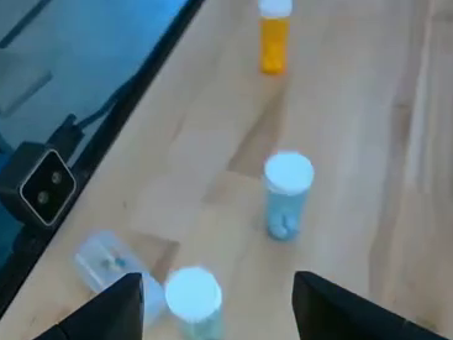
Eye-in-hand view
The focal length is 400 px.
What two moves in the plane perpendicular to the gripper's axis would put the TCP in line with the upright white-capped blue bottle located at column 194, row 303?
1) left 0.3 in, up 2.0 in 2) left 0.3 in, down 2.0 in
2
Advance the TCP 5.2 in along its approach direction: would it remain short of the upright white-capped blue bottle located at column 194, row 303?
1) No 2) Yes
1
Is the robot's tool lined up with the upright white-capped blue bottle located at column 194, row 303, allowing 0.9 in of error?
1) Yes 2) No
2
